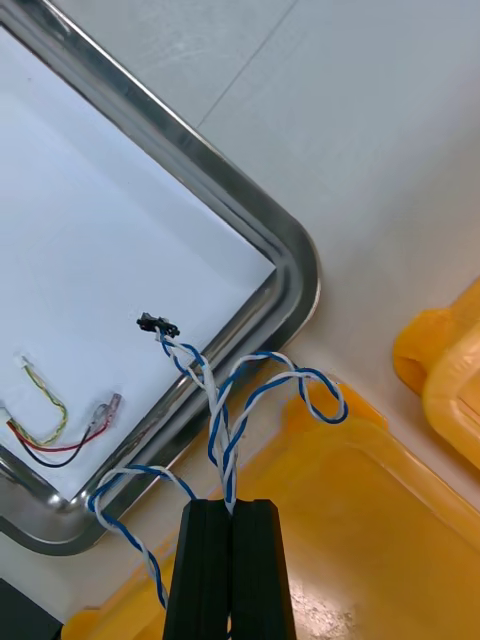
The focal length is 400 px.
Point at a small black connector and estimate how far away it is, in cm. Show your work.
Location: (145, 323)
Endpoints: (138, 319), (179, 332)
Size in pixels = √((179 − 138)² + (332 − 319)²) = 43 px
Physical size ≈ 2.6 cm
Depth = focal length × physical size / size in pixels = 400 × 2.6 / 43 = 24.2 cm
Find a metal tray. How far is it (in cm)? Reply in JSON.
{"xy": [29, 510], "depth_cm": 25.4}
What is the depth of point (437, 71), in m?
0.201
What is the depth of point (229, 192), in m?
0.190
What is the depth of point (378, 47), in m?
0.200
